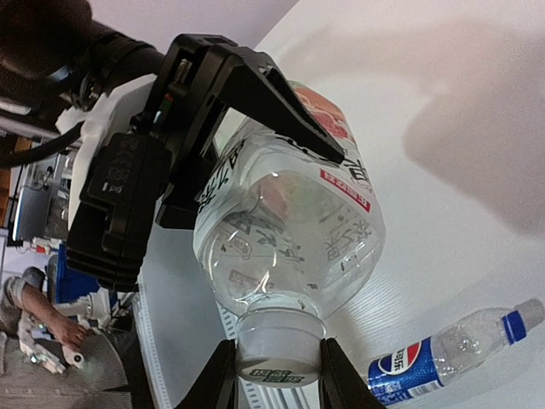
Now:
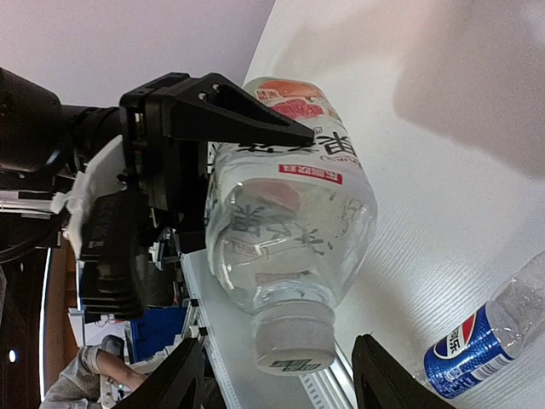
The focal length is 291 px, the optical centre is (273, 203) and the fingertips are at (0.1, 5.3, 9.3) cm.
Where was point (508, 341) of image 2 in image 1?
[443, 371]
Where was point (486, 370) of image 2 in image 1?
[421, 390]
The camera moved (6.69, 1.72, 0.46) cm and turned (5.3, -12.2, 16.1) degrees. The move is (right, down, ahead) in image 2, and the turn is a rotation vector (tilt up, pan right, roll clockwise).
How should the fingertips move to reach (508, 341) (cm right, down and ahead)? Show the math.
Same point in image 1: (443, 371)
Lens distortion: too large to triangulate
Estimated depth: about 14.9 cm
Right of the camera: about 17.4 cm
Down from the camera: about 10.2 cm
Offset = (right, down, depth) - fingertips = (17.4, 10.2, 14.9) - (0.1, 5.3, 9.3) = (17.3, 4.9, 5.6) cm
Would closing now pinch that exact spot? no
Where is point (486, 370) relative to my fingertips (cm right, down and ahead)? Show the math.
Same point in image 1: (421, 390)
Lens distortion: too large to triangulate
Estimated depth: about 15.9 cm
Right of the camera: about 16.7 cm
Down from the camera: about 13.1 cm
Offset = (right, down, depth) - fingertips = (16.7, 13.1, 15.9) - (0.1, 5.3, 9.3) = (16.6, 7.8, 6.6) cm
Would closing now pinch that exact spot? no
